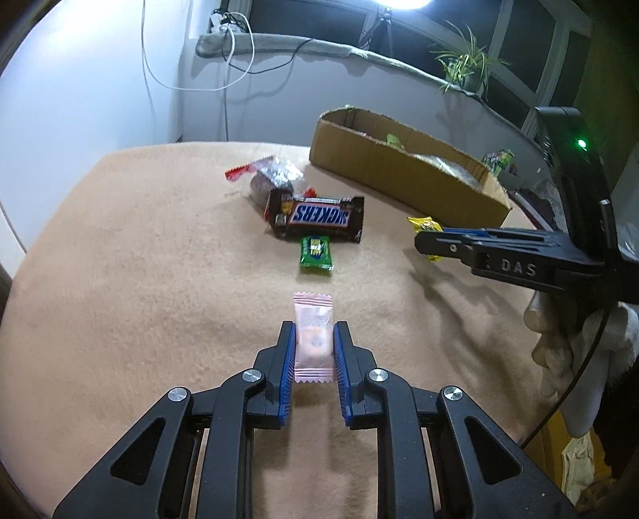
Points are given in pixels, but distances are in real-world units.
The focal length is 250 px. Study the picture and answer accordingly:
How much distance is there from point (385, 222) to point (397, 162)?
0.227ft

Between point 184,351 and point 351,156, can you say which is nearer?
point 184,351

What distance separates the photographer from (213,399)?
0.222 ft

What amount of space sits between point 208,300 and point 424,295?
0.538ft

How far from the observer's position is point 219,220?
198 millimetres

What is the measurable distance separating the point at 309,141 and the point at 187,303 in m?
0.693

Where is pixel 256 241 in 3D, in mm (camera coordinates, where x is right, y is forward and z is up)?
(-47, 191, 19)

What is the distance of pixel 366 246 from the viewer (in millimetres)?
212

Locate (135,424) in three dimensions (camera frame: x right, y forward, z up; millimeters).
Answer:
(-53, 46, -47)

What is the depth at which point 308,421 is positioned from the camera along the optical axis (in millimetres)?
112

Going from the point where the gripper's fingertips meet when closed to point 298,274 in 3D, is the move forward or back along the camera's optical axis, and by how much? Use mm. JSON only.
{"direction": "forward", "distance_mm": 47}

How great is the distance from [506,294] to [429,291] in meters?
0.119

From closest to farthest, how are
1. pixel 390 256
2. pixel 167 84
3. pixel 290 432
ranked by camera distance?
pixel 290 432
pixel 390 256
pixel 167 84

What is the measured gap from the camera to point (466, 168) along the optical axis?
335 millimetres

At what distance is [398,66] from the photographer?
0.512 m

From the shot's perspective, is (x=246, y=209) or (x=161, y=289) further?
(x=246, y=209)

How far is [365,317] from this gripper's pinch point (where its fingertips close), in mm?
48

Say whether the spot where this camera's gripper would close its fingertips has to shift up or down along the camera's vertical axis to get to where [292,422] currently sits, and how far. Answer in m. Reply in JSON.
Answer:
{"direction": "down", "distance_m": 0.048}

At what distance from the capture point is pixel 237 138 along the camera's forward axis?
65.6 centimetres

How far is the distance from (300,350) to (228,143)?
306 mm

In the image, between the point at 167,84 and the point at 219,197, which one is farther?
the point at 167,84

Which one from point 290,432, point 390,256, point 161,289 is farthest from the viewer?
point 390,256

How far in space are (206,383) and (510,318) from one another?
0.272m

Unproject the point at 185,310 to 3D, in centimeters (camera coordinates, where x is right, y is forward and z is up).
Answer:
(-8.3, 13.9, -2.8)

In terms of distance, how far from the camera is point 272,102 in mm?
588

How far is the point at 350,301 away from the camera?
0.170 metres

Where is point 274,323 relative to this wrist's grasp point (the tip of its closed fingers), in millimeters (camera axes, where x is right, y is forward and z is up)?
(-25, 17, -1)
